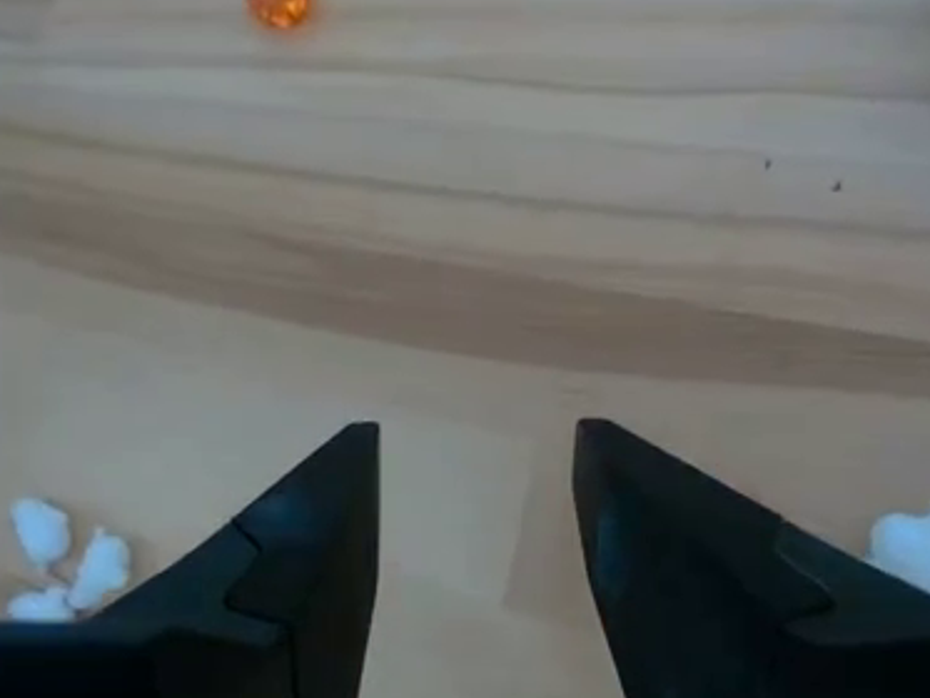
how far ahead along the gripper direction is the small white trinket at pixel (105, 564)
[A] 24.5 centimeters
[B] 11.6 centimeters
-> [B]
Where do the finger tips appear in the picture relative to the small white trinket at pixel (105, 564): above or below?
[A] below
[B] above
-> [B]
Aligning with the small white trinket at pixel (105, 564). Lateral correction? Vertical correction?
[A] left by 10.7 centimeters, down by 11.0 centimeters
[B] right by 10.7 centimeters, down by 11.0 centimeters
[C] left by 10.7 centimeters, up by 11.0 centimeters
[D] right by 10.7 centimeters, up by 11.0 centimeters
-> [A]
